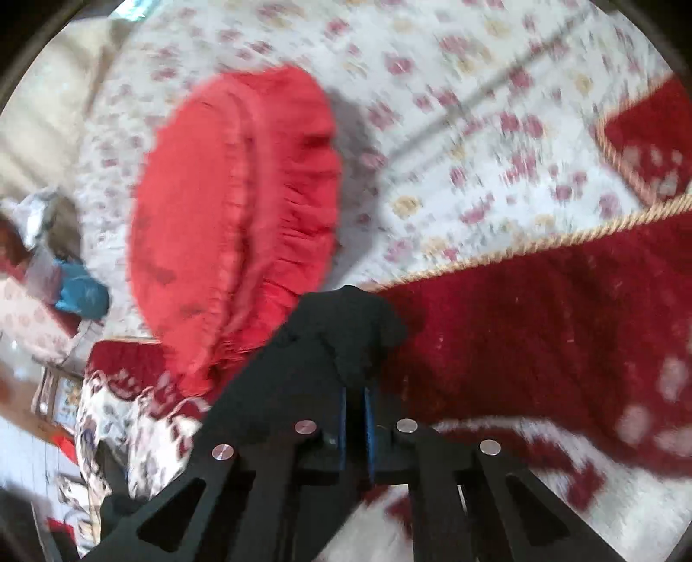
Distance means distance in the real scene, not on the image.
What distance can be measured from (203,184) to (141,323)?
520mm

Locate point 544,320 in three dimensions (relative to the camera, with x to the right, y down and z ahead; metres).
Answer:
(0.095, 0.007, 0.103)

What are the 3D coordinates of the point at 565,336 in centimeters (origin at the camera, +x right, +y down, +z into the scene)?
(10.1, 1.4, 9.3)

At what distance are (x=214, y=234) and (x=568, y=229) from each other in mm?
273

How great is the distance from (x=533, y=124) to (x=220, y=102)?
0.983 feet

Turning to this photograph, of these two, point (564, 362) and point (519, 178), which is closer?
point (564, 362)

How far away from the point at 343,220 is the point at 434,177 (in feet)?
0.36

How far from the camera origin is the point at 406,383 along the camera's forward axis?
134 mm

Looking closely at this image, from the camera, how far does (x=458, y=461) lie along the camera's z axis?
6.4 cm

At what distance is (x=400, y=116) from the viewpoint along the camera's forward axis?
20.5 cm

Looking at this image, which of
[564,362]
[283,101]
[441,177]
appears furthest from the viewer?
[441,177]

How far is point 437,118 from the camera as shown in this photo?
0.644 feet

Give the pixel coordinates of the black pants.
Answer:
[346,329]

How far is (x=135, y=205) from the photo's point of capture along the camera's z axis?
0.822ft

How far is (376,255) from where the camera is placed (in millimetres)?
251

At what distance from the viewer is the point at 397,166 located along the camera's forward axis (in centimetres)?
23.8

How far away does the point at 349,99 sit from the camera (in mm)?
208

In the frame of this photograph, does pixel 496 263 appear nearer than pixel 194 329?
Yes
